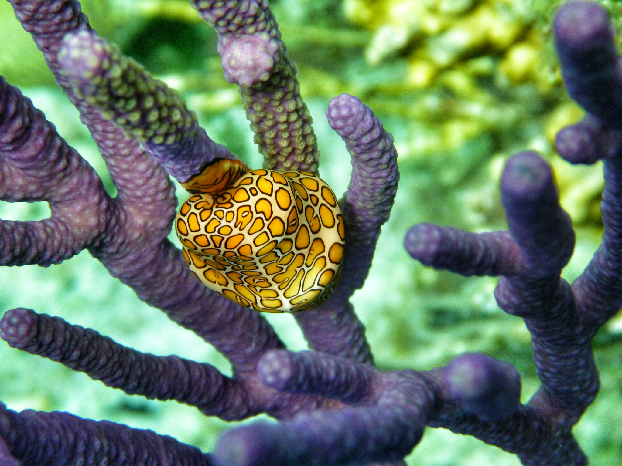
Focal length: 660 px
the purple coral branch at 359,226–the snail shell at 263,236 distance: 20 mm
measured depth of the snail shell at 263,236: 82 mm
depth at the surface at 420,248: 69 mm
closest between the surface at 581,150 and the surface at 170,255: the surface at 581,150
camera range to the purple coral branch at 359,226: 96 mm
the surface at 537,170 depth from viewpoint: 65 mm
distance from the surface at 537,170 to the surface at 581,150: 8 mm
